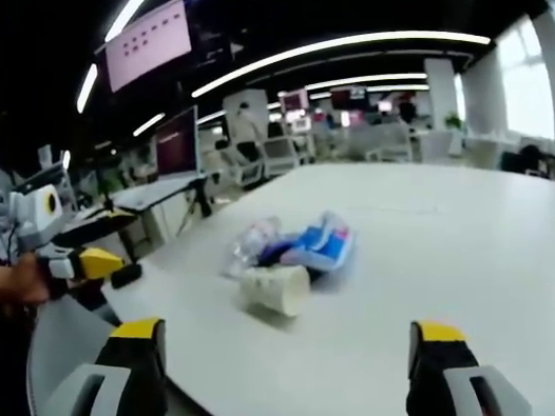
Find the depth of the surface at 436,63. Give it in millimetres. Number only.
3523
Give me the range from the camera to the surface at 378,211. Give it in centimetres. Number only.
55.7
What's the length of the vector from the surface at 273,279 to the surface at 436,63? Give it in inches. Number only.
243.5
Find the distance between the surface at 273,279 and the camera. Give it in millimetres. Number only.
286
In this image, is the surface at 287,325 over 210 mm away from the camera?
Yes
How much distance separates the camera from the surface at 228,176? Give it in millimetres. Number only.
3216
